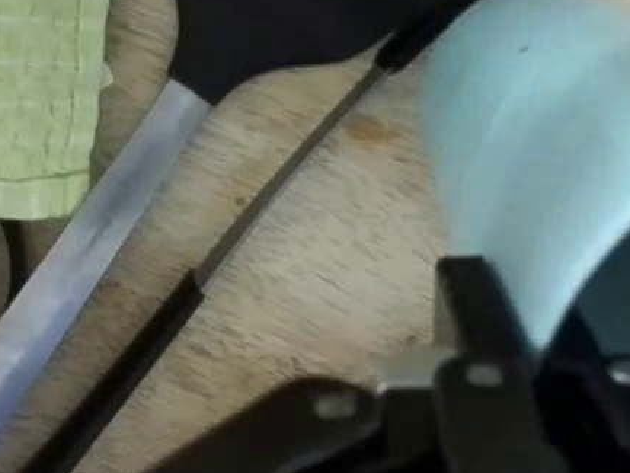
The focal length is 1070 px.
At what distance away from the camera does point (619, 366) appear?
130mm

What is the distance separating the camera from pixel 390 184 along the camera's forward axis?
0.975ft

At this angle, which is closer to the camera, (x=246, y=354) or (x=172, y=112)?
(x=172, y=112)

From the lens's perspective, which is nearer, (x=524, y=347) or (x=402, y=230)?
(x=524, y=347)

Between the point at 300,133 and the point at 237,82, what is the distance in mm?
24

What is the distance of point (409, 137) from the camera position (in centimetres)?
29.4

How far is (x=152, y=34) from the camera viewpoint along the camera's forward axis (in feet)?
0.914

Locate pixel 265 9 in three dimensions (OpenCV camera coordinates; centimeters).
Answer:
(-1.3, -5.9, 27.3)

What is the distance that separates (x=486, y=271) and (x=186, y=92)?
13.3 cm

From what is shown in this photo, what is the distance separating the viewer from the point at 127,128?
0.284 metres

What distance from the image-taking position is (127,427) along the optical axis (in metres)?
0.310

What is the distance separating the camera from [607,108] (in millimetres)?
161

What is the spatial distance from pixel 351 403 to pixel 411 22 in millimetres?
169

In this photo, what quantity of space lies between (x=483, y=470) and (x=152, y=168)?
0.600 ft

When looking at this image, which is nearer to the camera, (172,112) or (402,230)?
(172,112)

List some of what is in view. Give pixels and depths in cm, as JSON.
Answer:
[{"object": "black slotted spatula", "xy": [243, 21], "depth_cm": 27.4}]

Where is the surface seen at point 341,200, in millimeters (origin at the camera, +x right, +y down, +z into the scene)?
(7, -10, 297)

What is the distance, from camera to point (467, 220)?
19.2cm
